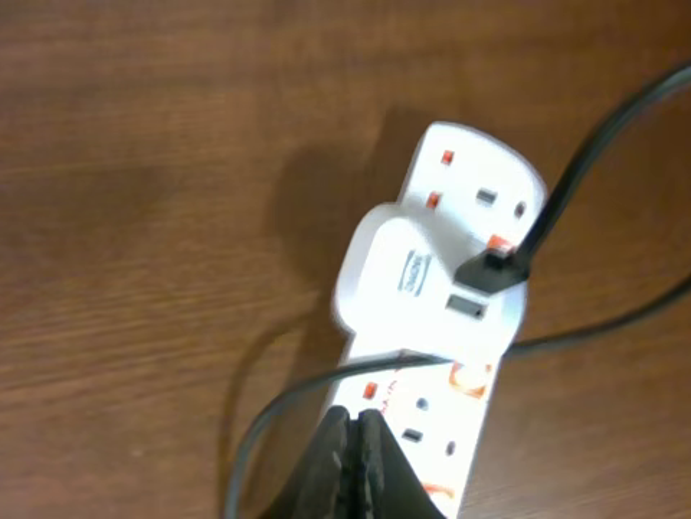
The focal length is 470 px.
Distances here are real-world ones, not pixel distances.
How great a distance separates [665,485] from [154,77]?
1.061 ft

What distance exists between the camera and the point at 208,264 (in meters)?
0.216

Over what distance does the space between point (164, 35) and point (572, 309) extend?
24.7cm

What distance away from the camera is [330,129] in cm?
23.6

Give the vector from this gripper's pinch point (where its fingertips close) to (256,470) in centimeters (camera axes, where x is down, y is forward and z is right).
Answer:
(5.7, 10.9, -4.1)

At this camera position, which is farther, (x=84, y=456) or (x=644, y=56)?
(x=644, y=56)

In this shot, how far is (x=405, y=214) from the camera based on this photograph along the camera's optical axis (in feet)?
0.563

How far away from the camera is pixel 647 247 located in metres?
0.248

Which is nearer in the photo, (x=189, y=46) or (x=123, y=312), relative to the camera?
(x=123, y=312)

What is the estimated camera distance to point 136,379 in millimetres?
203

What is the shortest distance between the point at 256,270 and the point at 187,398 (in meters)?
0.063

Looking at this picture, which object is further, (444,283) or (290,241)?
(290,241)

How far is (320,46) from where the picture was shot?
242 millimetres

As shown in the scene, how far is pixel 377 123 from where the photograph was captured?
240mm

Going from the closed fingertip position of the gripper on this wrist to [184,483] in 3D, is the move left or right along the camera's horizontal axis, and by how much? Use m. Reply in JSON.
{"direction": "left", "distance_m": 0.070}

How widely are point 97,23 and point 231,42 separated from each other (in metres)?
0.063

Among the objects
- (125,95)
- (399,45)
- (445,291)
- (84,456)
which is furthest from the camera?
(399,45)

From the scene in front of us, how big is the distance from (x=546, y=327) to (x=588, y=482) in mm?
76

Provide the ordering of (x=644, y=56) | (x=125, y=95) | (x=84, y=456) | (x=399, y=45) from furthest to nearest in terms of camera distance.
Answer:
(x=644, y=56) → (x=399, y=45) → (x=125, y=95) → (x=84, y=456)

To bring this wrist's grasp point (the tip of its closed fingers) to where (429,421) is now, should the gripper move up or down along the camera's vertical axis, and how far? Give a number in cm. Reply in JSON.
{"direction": "down", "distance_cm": 3.2}

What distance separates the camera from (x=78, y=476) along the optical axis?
19.4cm

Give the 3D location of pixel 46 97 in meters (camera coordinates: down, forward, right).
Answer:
(-0.075, 0.219, -0.138)

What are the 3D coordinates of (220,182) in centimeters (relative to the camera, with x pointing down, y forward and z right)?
(-3.7, 22.3, -5.9)

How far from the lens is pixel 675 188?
0.847 ft

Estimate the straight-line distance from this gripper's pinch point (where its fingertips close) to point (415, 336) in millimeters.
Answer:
72

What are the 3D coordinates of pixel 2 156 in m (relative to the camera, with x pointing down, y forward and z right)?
(-0.046, 0.211, -0.153)

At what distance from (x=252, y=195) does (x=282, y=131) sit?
0.036 metres
